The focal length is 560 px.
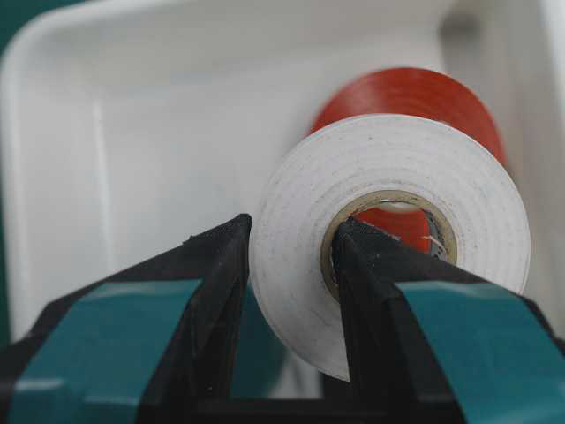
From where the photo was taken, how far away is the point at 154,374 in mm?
74

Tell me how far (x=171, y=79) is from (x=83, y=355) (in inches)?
7.81

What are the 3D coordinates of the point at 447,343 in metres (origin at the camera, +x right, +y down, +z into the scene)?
(0.024, 0.019, 0.077)

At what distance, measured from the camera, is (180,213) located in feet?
0.823

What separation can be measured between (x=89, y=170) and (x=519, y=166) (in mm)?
183

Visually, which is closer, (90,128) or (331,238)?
(331,238)

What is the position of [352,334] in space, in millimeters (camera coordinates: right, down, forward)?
(17, 27, 122)

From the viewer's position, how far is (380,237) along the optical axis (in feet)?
0.408

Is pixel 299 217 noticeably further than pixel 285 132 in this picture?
No

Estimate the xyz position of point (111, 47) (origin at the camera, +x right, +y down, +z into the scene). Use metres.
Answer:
(-0.069, -0.069, 0.239)

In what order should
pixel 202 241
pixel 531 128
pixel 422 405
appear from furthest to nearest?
pixel 531 128, pixel 202 241, pixel 422 405

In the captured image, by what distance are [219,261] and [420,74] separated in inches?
5.07

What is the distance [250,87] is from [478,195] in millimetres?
135

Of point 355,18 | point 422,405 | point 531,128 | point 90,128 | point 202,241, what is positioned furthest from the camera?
point 90,128

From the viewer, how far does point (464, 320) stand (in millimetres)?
80

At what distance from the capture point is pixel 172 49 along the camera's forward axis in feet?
0.792

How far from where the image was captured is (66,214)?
0.799 ft

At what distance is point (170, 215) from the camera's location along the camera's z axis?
0.826 feet

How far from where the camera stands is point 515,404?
66 mm

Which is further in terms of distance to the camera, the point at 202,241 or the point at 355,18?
the point at 355,18

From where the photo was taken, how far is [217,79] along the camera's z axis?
0.253 meters

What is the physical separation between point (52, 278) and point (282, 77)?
0.130 meters

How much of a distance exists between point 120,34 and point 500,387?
0.209 meters
